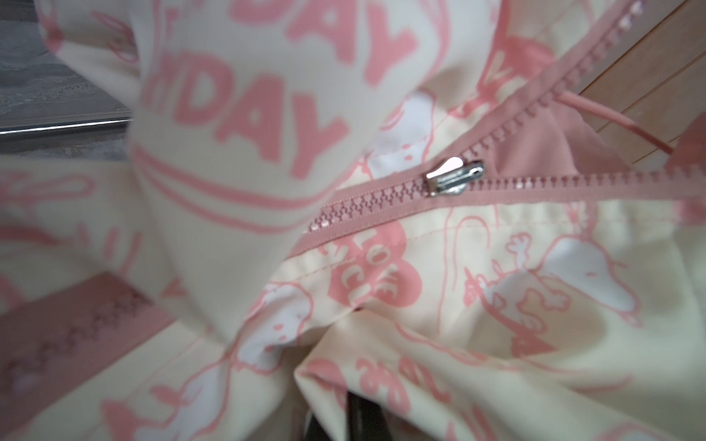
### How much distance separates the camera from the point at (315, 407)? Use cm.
About 6.7 cm

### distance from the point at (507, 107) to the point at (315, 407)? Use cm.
About 10.3 cm

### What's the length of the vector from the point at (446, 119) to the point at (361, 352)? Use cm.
About 7.7 cm

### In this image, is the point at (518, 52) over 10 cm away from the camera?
Nope

